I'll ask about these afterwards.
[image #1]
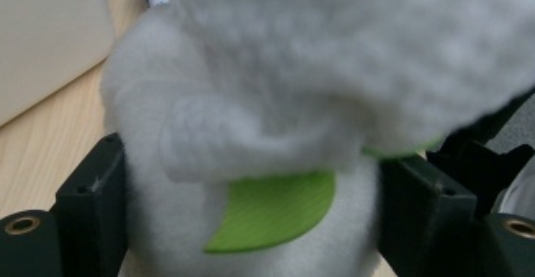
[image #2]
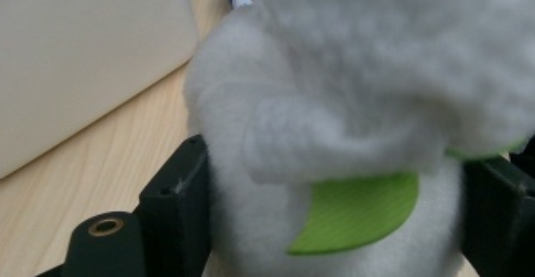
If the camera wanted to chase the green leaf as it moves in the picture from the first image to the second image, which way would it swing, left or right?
right
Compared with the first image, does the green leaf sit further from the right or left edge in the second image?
left
